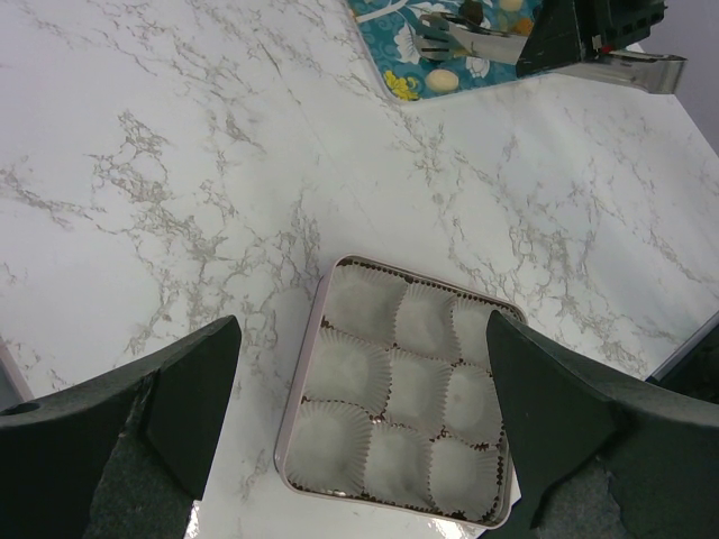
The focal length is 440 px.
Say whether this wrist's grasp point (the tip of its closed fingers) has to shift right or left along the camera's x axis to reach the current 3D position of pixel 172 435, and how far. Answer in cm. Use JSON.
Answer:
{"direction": "left", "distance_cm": 4.2}

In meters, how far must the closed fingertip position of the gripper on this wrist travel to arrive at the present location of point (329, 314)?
0.216

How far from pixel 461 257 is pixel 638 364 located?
0.766 ft

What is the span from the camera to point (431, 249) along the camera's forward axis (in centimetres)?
44.1

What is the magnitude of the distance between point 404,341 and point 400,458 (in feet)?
0.304

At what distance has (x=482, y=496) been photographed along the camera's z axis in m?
0.354

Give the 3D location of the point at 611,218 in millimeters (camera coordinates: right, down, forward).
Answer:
(293, -63, 522)

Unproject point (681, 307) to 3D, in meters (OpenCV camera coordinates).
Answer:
(0.374, 0.043, 0.516)

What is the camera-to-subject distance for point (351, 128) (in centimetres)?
45.2

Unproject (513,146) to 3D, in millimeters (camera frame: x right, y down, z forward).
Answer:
(171, -144, 508)

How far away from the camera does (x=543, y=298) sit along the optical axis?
463mm

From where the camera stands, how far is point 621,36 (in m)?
0.318

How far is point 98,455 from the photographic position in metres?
0.071

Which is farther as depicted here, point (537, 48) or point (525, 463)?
point (537, 48)

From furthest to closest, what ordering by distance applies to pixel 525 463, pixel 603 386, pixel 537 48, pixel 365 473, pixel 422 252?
pixel 422 252 > pixel 537 48 > pixel 365 473 > pixel 525 463 > pixel 603 386

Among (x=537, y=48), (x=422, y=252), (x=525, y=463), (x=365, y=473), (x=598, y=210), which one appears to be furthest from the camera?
(x=598, y=210)

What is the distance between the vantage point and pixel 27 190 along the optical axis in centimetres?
35.2

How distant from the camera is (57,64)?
38.5 cm

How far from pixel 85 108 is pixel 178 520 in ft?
1.313

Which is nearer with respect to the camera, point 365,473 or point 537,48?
point 365,473

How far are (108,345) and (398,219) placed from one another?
0.904ft

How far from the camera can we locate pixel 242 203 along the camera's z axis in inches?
15.71

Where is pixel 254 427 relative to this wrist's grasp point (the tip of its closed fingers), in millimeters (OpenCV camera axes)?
(-88, 107, 203)

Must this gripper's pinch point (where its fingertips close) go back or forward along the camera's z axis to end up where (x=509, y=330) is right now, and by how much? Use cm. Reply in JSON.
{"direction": "back", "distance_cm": 2.2}

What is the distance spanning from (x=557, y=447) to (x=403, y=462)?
277mm

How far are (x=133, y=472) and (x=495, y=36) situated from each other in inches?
18.16

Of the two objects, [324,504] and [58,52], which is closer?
[324,504]
